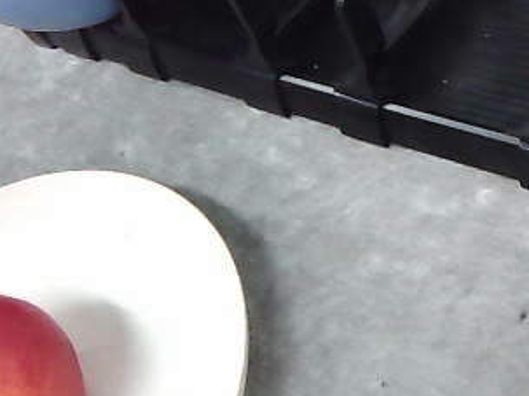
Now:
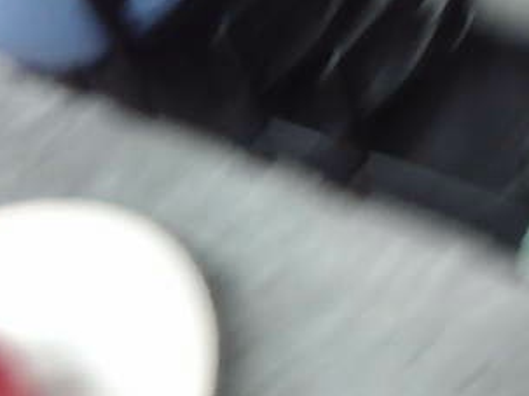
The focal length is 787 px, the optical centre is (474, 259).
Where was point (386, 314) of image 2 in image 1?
[421, 262]
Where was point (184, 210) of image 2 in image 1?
[207, 167]
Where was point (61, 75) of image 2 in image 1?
[73, 38]
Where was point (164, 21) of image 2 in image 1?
out of view
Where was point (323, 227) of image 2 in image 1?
[350, 175]
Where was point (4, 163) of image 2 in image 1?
[27, 133]
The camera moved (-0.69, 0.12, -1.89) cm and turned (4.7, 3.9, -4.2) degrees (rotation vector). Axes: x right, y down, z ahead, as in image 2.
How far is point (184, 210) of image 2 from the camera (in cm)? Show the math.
In image 1: (207, 167)
Lens distortion: small
Corrected for the turn = (207, 167) rotated by (-4.7, -3.9, 4.2) degrees = (153, 209)
Shift in x = 153 - 184 = -31 px
Pixels from centre = 153 - 474 = -321 px
Depth = (focal length × move right - pixels from centre × move ahead) / shift = (787 × (-0.69) - (-321) × (-1.89)) / (-31) = (-543.03 - 606.69) / (-31) = -1149.72 / (-31) = 37.1 cm
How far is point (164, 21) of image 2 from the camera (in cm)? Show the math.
In image 1: out of view, so can't triangulate
Estimated depth ≈ 41.1 cm
